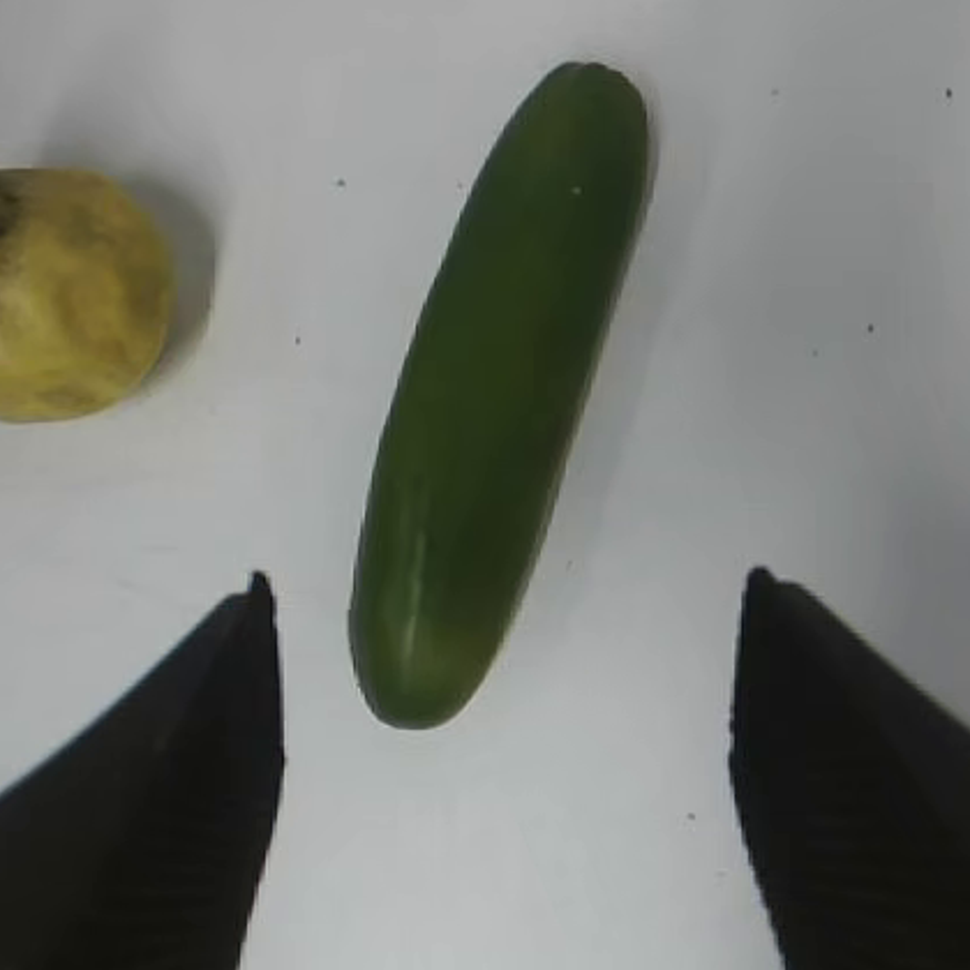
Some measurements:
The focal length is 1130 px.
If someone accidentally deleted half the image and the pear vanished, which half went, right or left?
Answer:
left
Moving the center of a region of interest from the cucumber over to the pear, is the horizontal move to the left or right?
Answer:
left
